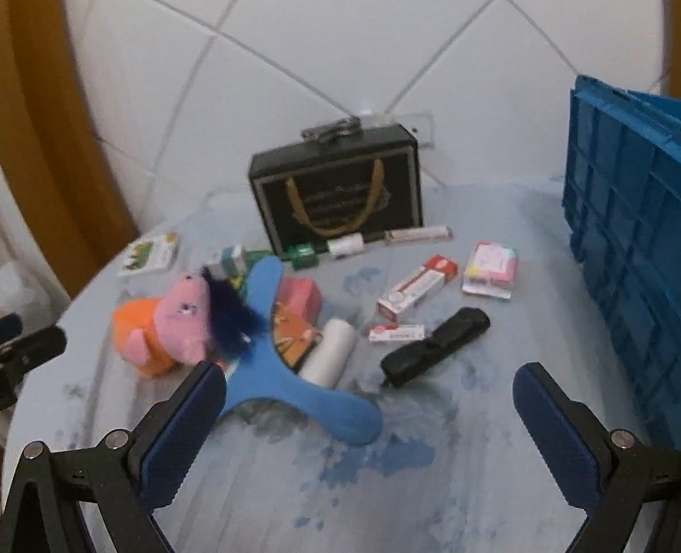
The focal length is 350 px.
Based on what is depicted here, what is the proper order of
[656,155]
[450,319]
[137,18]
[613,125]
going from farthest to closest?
[137,18] > [450,319] > [613,125] > [656,155]

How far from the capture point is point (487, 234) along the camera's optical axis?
1.928 feet

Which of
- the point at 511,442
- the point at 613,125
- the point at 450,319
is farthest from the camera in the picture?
the point at 450,319

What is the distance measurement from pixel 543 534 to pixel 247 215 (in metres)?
0.82

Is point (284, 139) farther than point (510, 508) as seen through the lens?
Yes

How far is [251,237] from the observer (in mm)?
731

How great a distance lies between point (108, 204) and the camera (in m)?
0.80

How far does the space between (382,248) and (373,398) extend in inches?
11.58

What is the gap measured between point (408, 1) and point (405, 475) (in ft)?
2.52

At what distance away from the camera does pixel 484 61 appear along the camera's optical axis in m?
0.57

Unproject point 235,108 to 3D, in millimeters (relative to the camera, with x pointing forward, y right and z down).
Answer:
(703, -245, -377)

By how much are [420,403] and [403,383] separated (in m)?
0.03

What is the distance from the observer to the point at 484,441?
321 mm

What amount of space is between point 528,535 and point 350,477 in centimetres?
19.5

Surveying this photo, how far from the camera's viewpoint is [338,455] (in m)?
0.35

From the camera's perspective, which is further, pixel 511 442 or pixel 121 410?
pixel 121 410

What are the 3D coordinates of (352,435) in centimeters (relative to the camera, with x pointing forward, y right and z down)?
(35.5, 1.0, 17.4)

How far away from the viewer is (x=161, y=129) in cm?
74.8

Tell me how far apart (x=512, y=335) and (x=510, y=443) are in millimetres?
154

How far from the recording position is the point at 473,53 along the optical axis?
1.845 ft

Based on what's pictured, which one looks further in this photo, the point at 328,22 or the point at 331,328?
the point at 328,22

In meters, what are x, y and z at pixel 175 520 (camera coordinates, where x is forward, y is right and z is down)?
(0.299, -0.199, 0.284)

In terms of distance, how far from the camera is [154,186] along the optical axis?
0.86 metres
